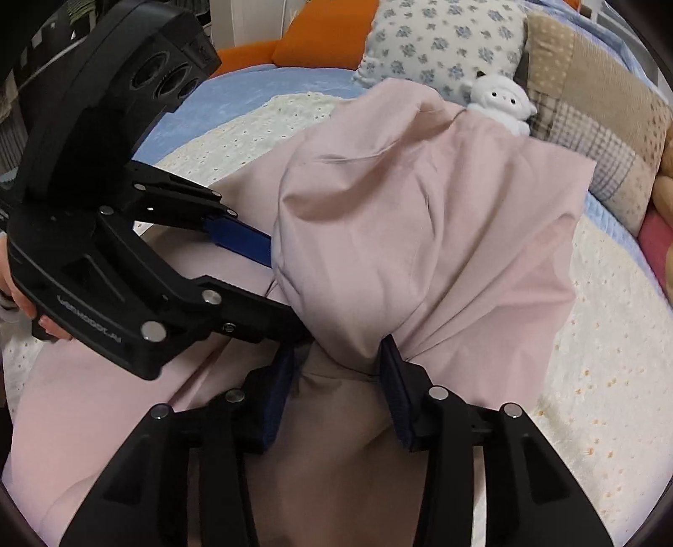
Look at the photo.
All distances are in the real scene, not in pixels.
1. Based on this photo, what's the distance between the spot at pixel (191,375) and the spot at pixel (356,442)?
About 7.8 cm.
2. What depth does the camera see the large pale pink garment at (421,232) at?
About 11.3 cm.
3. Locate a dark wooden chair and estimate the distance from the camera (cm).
I don't see a dark wooden chair.
4. Could you work out the distance between the spot at pixel (370,392) and the spot at pixel (189,120)?
About 59.8 cm.
